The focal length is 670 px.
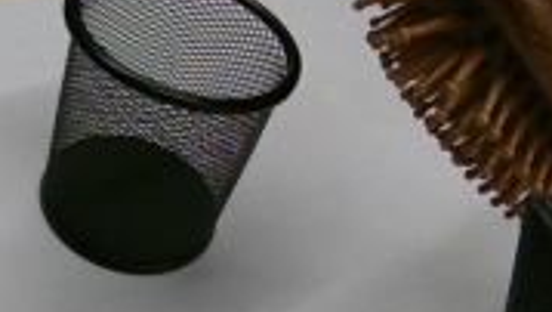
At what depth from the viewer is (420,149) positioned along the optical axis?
440mm

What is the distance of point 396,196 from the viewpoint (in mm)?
394

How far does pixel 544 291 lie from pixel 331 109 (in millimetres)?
340

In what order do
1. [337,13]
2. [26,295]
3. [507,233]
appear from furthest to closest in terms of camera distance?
[337,13], [507,233], [26,295]

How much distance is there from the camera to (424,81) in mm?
171

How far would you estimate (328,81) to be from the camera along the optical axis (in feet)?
1.501

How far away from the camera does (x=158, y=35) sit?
29.6cm

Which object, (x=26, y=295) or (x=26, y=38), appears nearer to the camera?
(x=26, y=295)

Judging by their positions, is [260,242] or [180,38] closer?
[180,38]

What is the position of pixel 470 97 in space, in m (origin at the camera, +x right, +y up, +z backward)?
(0.046, 0.013, -0.168)

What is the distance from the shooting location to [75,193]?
265 mm

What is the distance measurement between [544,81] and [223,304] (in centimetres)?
17.4

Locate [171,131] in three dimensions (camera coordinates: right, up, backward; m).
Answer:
(-0.037, 0.008, -0.232)

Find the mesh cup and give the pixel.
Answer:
(174, 112)

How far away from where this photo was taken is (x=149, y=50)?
0.977 feet

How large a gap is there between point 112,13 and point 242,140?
7.9 cm

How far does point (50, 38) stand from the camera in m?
0.384

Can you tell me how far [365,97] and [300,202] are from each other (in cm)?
12.8
